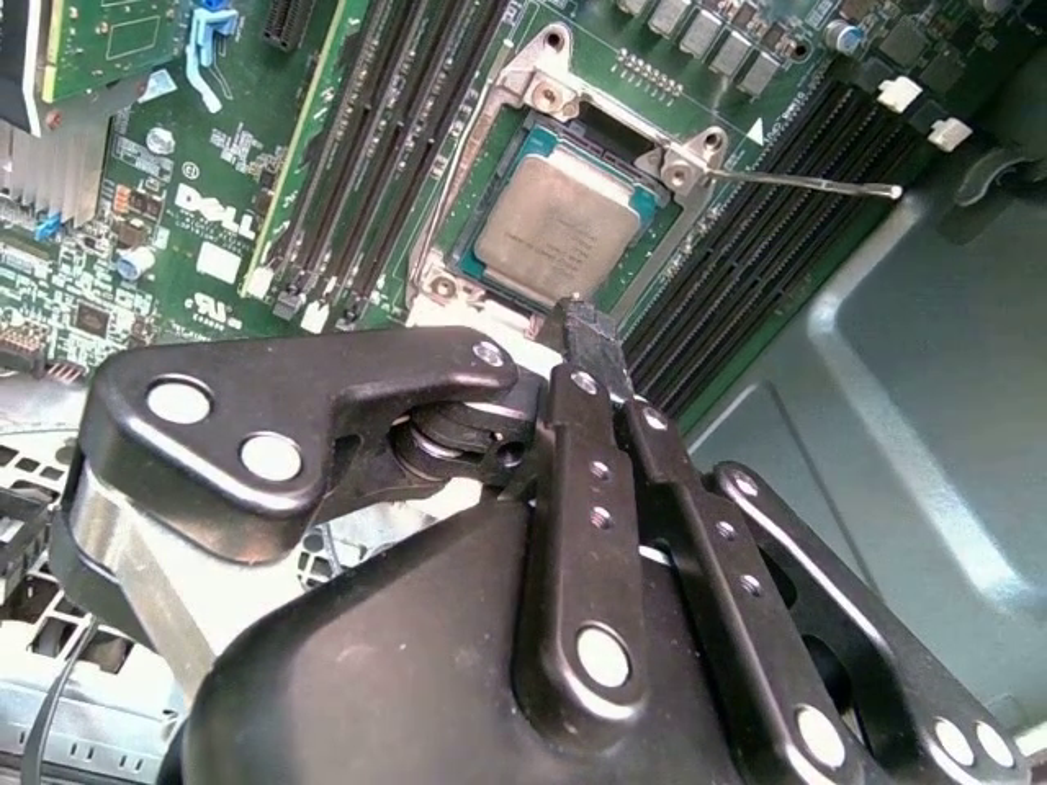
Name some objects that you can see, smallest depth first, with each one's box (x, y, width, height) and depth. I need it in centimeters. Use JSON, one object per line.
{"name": "blue plastic clip", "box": [185, 8, 54, 105], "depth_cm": 16.6}
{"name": "silver metal heatsink", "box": [0, 80, 141, 146], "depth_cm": 19.3}
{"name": "green computer motherboard", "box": [0, 0, 1042, 420], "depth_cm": 20.2}
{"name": "blue plastic clip", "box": [34, 213, 28, 29], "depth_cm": 20.6}

